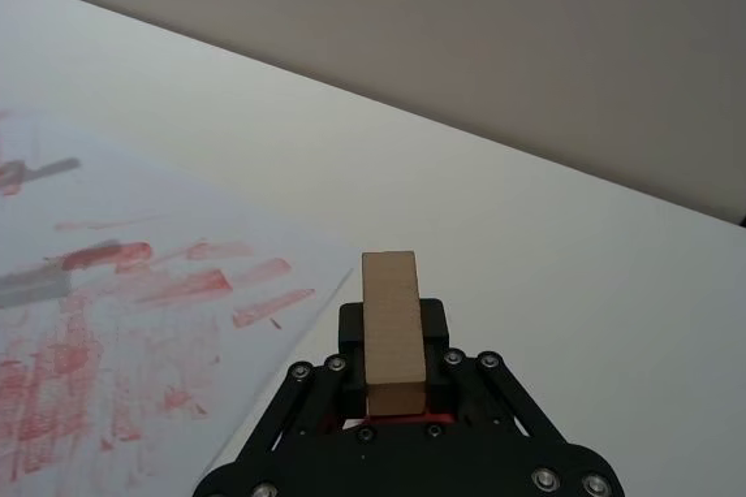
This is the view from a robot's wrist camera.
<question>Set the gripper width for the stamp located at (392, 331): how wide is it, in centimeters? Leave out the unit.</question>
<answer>1.7</answer>
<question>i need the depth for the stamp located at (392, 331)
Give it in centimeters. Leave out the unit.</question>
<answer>14.9</answer>
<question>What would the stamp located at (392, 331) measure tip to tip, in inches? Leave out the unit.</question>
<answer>1.9</answer>
